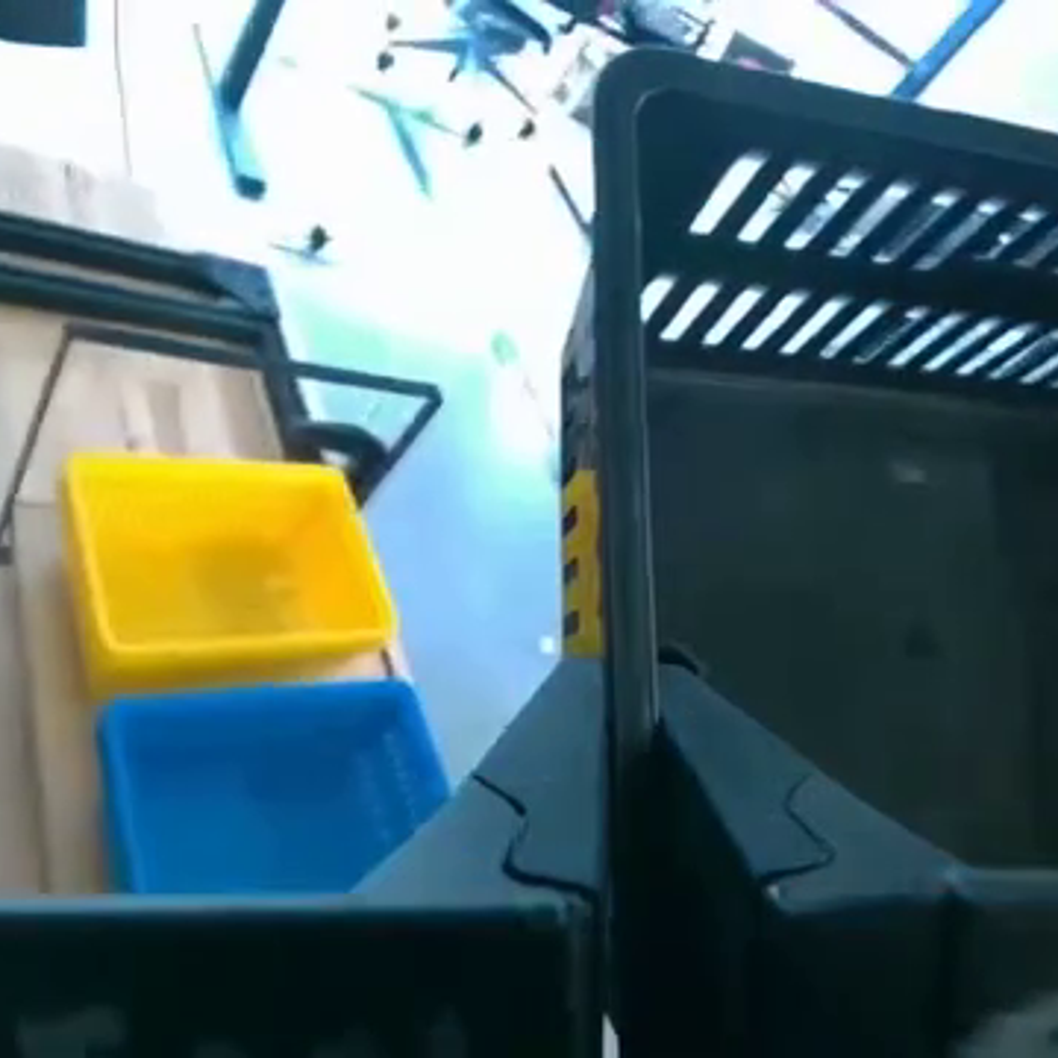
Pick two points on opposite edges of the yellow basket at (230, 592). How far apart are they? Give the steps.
Real size ≈ 17.0 cm
Edges: (72, 579), (373, 545)
Apparent size = √((373 - 72)² + (579 - 545)²) = 303 px
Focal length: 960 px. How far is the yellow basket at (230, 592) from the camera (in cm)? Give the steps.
Depth = focal length × real size / apparent size = 960 × 17.0 / 303 = 53.9 cm
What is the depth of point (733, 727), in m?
0.09
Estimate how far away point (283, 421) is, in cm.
72.0
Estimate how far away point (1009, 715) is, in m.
0.19
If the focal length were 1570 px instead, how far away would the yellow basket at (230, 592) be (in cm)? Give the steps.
Depth = focal length × real size / apparent size = 1570 × 17.0 / 303 = 88.1 cm
